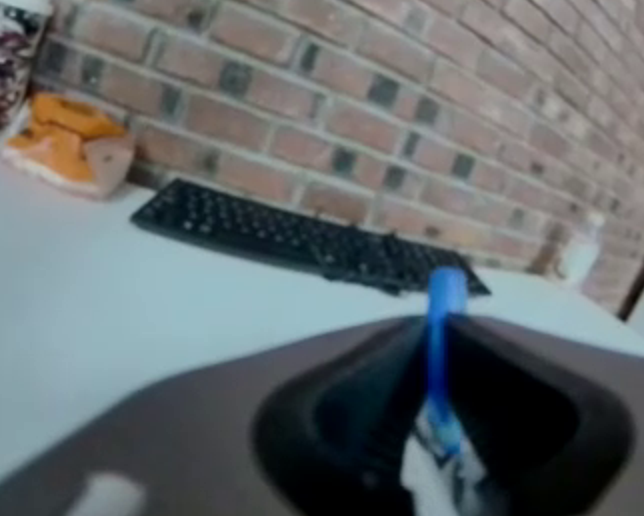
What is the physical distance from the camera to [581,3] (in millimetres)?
279

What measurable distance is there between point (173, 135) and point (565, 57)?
26.10 inches

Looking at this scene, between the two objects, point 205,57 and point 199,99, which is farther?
point 199,99

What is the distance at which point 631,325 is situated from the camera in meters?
0.730

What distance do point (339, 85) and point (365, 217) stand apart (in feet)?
0.658

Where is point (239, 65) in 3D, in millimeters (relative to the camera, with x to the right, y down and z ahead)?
(-119, -230, 341)

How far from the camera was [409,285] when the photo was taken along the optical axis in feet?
1.167

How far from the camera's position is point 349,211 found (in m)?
0.456

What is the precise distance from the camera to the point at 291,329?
0.271 m

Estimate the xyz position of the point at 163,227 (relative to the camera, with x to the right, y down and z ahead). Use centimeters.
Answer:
(-15.9, -2.4, 30.9)

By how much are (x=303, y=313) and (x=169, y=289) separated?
0.375 feet

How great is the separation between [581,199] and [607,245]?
0.246 m

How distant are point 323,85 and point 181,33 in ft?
0.639

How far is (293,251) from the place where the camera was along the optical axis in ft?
1.135

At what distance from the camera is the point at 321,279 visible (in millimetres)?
347

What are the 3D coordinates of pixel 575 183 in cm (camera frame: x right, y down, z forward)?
(53.7, -13.5, 48.4)

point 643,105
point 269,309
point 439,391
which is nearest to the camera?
point 439,391

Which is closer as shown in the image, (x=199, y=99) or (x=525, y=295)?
(x=199, y=99)

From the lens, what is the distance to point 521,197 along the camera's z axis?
0.482m

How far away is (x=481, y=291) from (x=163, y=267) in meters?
0.364

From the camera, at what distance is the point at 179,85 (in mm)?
349

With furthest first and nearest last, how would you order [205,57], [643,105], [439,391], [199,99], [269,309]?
1. [643,105]
2. [199,99]
3. [205,57]
4. [269,309]
5. [439,391]

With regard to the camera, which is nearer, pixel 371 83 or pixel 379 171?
pixel 371 83
